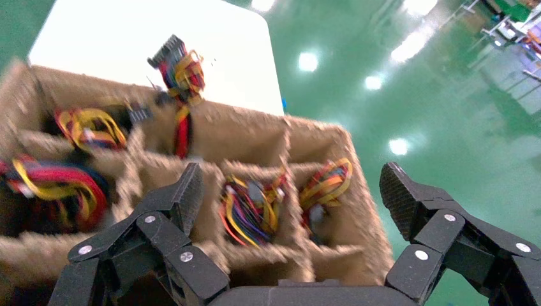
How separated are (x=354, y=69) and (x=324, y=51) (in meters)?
0.299

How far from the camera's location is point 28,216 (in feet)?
0.934

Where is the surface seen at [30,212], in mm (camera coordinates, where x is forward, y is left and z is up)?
(286, 251, -59)

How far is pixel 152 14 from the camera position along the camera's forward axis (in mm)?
749

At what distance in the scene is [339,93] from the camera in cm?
210.0

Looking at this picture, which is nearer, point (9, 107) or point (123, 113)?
point (9, 107)

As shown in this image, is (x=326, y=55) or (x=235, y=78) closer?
(x=235, y=78)

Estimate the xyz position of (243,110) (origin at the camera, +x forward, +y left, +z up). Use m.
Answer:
(0.346, 0.036, 0.057)

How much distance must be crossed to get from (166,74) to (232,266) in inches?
7.91

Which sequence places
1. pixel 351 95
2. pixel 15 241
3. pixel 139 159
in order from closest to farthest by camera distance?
pixel 15 241, pixel 139 159, pixel 351 95

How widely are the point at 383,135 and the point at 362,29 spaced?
55.90 inches

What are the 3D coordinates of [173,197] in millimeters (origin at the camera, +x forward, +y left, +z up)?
(114, 40, -17)

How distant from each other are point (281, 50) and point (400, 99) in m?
1.135

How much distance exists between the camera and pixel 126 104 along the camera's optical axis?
0.979 ft

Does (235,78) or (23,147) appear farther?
(235,78)

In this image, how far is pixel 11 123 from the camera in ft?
0.784

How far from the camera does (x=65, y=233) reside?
0.948 feet

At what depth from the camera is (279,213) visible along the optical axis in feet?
1.001

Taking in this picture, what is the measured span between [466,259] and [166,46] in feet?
1.132

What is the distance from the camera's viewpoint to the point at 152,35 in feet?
2.329

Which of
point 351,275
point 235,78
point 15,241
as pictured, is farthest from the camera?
point 235,78

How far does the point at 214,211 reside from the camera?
0.281 meters

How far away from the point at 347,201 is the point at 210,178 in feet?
0.577
